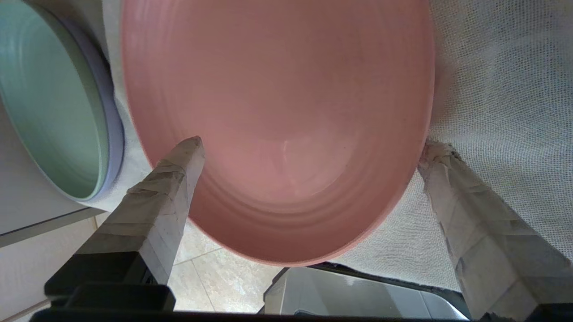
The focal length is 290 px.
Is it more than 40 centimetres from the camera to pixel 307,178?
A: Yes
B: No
B
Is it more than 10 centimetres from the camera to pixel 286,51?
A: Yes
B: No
A
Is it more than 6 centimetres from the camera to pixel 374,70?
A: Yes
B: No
A
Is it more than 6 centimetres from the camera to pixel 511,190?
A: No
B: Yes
B
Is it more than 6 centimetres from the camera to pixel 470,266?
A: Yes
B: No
A
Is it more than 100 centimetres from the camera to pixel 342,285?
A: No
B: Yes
A
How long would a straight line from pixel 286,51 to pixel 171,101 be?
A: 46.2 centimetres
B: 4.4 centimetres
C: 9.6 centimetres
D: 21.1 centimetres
C
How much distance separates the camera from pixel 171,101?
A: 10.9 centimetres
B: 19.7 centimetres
B
